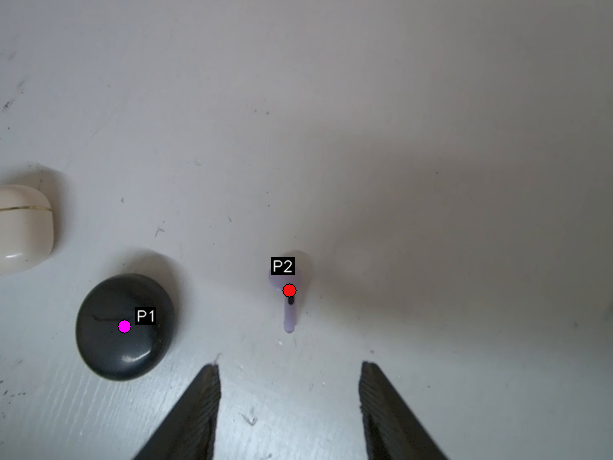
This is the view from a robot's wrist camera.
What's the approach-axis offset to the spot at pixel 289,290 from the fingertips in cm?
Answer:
4.8cm
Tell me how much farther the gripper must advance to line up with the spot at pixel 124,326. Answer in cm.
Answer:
4.2cm
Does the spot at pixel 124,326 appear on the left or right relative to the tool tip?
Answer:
Left
